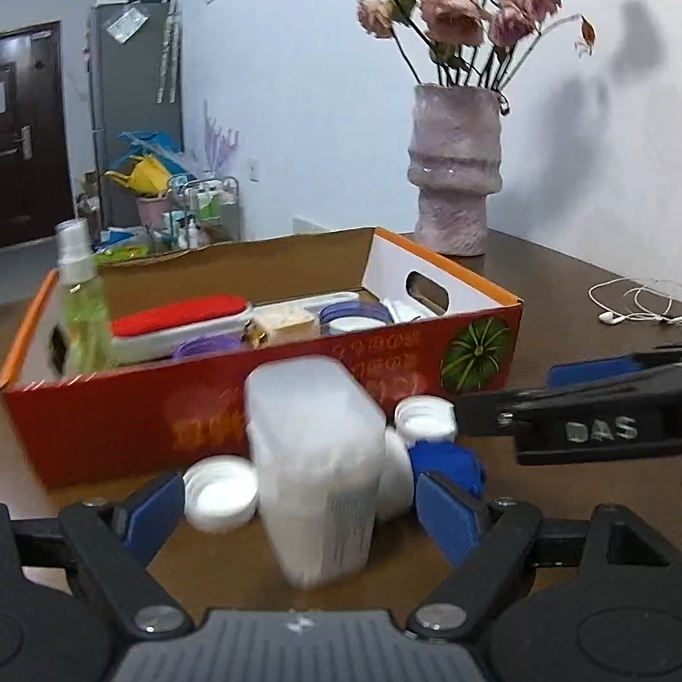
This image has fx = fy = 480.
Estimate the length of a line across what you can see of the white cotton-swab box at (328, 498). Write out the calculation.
Physical size ≈ 9.9 cm
Edge pixels: (305, 357), (341, 576)
Size in the image = √((341 - 305)² + (576 - 357)²) = 222 px
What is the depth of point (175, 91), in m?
2.594
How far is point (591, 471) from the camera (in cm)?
25.5
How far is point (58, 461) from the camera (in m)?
0.242
